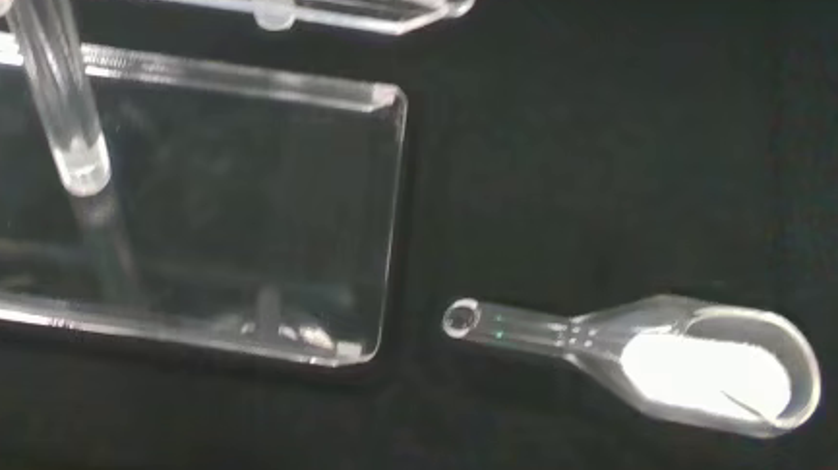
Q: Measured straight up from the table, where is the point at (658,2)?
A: It's 0 millimeters up.
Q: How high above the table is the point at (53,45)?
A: It's 91 millimeters up.
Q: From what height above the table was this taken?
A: It's 344 millimeters up.
